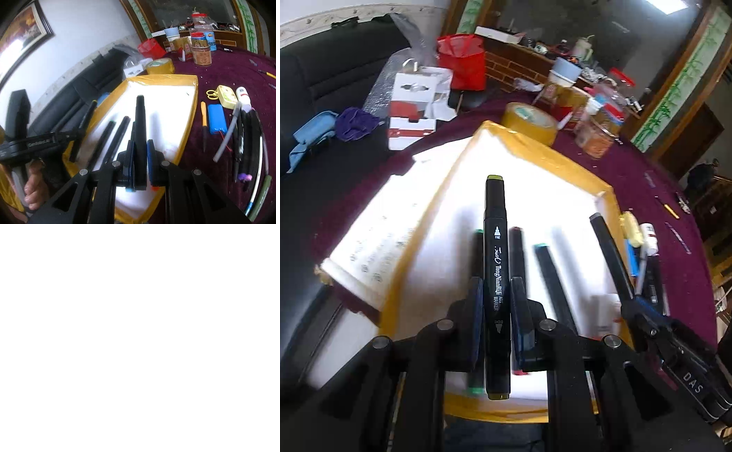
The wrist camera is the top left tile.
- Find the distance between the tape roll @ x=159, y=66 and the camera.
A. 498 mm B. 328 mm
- B.
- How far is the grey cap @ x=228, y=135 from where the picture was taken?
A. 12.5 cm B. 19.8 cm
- A.
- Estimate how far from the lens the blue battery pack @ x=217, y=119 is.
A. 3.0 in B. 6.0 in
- B.
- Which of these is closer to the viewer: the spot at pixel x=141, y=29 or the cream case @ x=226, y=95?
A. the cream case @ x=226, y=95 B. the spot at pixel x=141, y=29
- A.
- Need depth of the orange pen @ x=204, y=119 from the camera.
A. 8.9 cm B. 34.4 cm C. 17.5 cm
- C.
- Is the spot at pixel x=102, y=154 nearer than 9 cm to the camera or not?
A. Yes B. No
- B.
